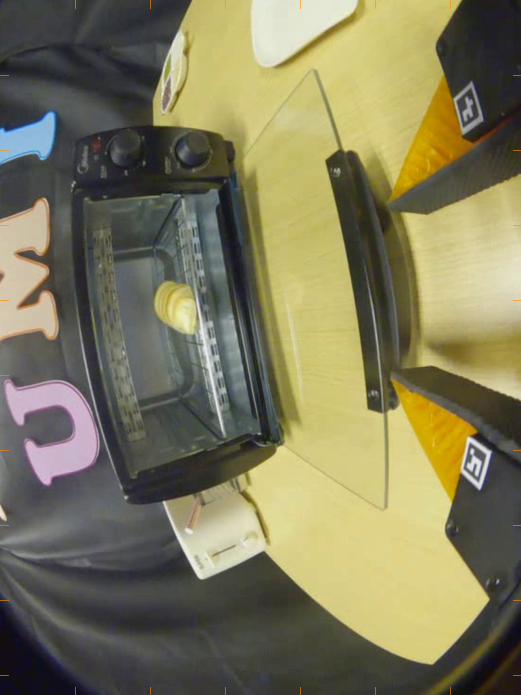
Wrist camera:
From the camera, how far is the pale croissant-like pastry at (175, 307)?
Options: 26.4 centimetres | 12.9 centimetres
26.4 centimetres
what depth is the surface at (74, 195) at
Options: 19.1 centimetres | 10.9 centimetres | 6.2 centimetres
19.1 centimetres
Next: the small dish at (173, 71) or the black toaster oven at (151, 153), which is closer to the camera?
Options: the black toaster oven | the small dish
the black toaster oven
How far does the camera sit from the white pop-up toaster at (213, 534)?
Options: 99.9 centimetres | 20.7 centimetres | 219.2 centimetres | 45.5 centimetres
45.5 centimetres
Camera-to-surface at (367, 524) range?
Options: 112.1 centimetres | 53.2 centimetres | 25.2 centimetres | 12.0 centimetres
25.2 centimetres
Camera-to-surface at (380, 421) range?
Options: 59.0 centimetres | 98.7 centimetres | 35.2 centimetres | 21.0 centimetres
21.0 centimetres
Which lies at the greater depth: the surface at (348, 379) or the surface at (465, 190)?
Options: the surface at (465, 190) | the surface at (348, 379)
the surface at (348, 379)
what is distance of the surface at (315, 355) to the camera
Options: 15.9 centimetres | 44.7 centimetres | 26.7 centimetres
26.7 centimetres
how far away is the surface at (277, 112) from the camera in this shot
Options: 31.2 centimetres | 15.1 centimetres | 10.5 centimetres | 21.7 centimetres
21.7 centimetres
